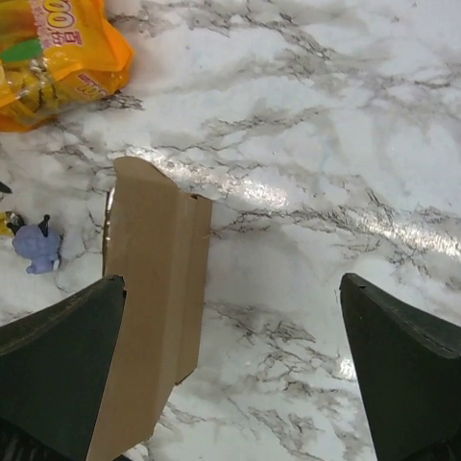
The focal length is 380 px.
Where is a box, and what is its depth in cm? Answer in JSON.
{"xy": [157, 225], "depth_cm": 25.6}
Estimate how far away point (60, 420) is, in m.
0.098
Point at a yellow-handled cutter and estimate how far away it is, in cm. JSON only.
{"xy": [6, 223], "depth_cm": 45.3}
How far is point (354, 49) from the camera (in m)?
0.363
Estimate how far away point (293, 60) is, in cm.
37.8
